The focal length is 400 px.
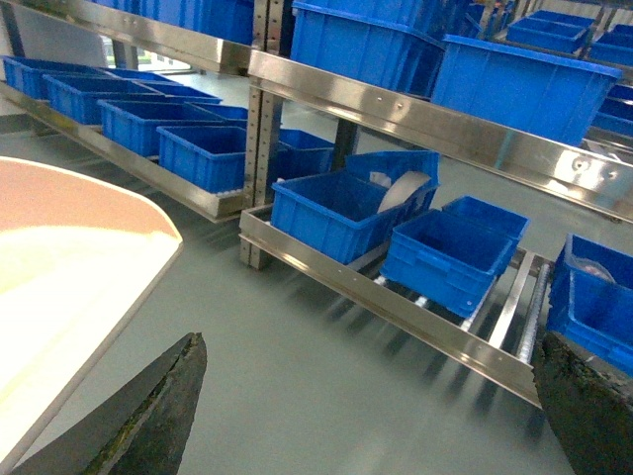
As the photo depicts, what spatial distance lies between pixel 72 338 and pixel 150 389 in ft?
0.584

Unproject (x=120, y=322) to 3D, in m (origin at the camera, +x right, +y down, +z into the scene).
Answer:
(-0.120, 0.044, 0.234)

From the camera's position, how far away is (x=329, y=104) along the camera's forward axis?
1.109 metres

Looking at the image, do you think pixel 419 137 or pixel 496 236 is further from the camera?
pixel 496 236

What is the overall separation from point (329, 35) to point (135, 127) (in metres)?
1.122

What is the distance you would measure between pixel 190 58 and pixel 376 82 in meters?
0.706

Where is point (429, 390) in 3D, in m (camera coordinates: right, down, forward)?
(0.382, 0.515, 1.424)

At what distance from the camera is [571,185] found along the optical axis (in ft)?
2.732

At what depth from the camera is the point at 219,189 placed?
5.396 feet

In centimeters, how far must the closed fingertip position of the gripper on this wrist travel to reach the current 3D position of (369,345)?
152.0

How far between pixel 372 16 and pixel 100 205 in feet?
3.189

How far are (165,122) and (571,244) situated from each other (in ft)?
6.135

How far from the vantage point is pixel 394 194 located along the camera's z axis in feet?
5.343

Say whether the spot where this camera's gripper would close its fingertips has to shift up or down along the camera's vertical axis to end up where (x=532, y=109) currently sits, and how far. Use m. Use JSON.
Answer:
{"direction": "up", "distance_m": 0.319}

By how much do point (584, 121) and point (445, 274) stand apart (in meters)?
0.553

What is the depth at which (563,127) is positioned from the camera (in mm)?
825

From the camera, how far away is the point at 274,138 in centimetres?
149.1

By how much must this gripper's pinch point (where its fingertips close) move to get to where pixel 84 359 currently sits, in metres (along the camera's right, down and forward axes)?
(-0.136, 0.037, 0.109)

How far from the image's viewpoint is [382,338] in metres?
1.610

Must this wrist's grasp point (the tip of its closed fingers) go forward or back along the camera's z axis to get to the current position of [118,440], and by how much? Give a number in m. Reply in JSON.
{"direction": "back", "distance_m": 0.037}

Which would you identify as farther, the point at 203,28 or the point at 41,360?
the point at 203,28

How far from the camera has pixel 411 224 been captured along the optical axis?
1.426 meters

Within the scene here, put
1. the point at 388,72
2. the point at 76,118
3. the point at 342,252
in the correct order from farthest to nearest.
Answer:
the point at 76,118 > the point at 342,252 > the point at 388,72

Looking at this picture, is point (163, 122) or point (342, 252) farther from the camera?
point (163, 122)

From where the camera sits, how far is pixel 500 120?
35.11 inches

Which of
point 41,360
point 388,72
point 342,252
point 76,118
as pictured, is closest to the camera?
point 41,360

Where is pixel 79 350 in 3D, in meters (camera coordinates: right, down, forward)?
(-0.132, 0.056, 0.213)
